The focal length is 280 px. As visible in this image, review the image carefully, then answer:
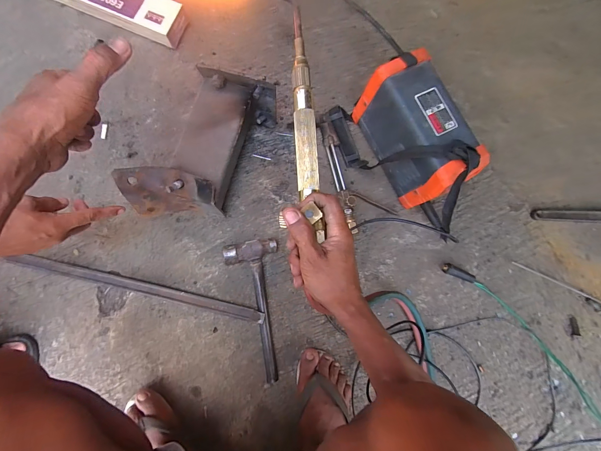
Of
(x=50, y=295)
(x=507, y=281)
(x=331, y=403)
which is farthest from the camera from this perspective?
(x=507, y=281)

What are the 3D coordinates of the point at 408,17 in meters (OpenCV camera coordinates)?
(0.262, -0.505, 0.686)

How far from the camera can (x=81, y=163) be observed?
1.907ft

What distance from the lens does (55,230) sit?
16.18 inches

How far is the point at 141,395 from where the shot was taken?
19.78 inches

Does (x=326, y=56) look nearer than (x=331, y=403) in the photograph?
No

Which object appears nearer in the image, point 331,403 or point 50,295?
point 331,403

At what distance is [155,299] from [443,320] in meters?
0.592

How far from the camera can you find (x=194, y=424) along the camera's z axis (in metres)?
0.520

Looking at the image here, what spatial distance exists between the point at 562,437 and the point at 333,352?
1.728 feet

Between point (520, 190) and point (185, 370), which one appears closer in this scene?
point (185, 370)

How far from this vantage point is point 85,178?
0.578 metres

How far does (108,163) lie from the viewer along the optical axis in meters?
0.579

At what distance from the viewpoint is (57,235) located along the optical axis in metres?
0.416

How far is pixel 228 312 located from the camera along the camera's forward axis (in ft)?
1.776

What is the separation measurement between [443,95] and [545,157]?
1.213 ft

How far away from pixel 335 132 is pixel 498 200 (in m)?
0.410

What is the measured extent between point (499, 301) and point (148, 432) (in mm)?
726

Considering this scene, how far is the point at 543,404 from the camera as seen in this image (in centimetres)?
60.2

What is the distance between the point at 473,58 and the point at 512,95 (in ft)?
0.429

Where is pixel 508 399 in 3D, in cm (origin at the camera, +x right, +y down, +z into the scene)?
(43.9, 36.7, 59.7)

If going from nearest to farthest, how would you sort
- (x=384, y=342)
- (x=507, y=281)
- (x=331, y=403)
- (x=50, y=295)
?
(x=384, y=342) < (x=331, y=403) < (x=50, y=295) < (x=507, y=281)

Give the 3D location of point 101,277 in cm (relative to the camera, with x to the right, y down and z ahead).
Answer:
(-37.7, 10.0, 53.7)
